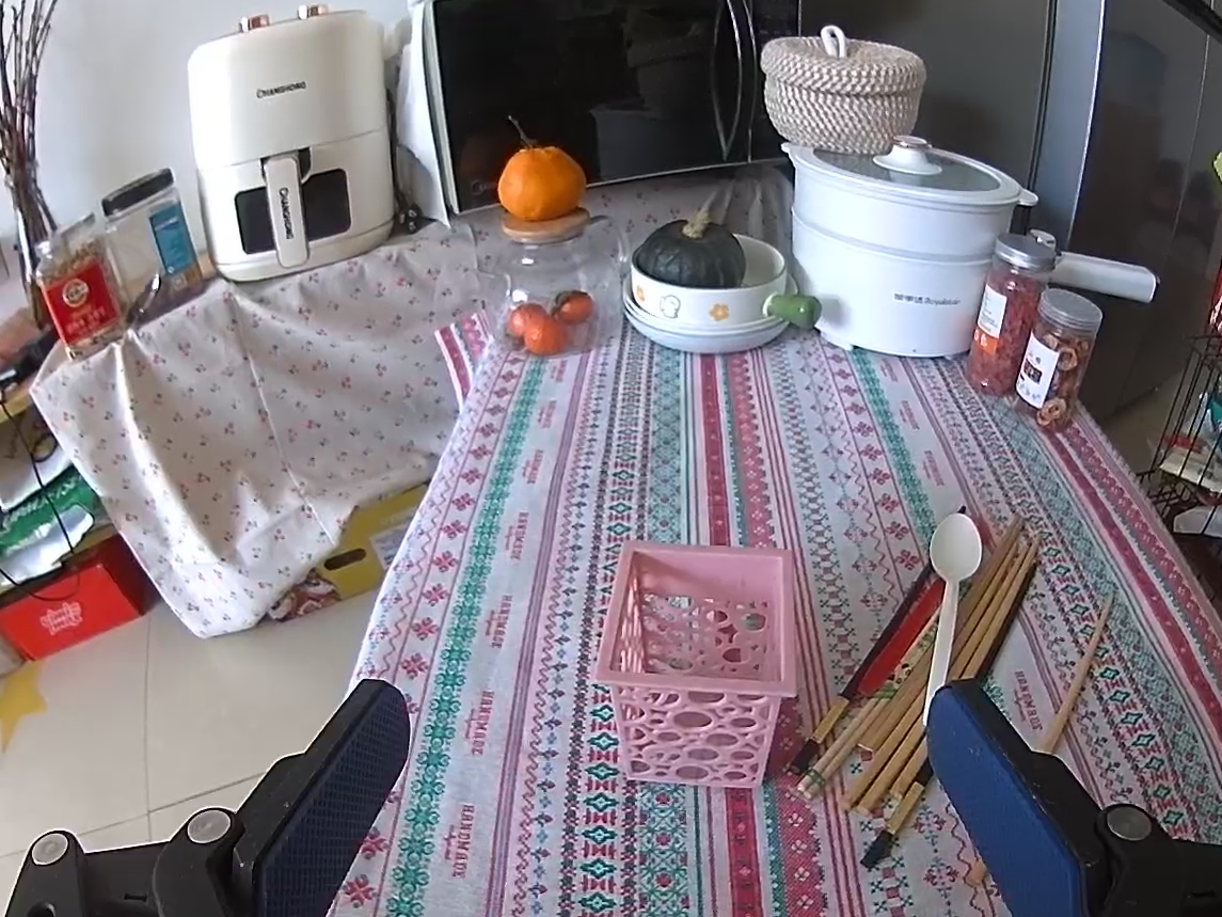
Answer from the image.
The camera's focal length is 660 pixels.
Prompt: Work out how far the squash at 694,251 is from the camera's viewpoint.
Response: 57.8 cm

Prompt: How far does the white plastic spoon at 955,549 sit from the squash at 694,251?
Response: 35.7 cm

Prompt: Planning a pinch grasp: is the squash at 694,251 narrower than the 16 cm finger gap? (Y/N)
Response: Y

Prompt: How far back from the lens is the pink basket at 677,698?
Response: 25.8 cm

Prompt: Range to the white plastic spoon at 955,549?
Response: 40.8 cm

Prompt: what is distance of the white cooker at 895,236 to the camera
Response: 52.2 cm

